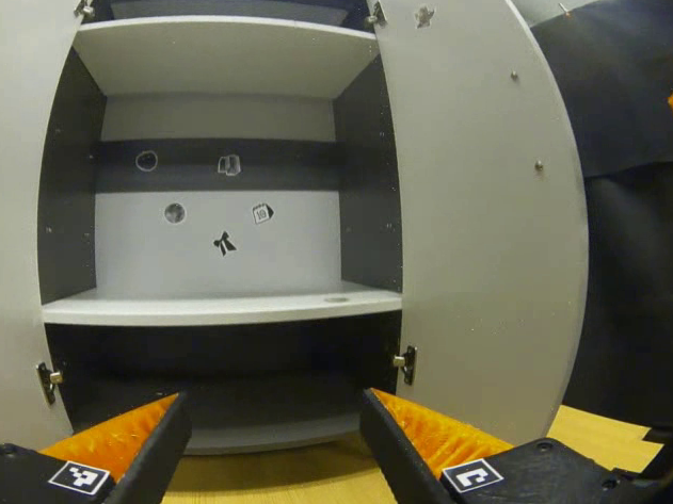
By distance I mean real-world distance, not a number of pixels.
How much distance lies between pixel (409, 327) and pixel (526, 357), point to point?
19.2 cm

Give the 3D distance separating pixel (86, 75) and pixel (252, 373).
69.1 cm

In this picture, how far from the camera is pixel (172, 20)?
32.6 cm

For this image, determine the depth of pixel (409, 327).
43.3 cm

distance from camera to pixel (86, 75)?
38.1 cm

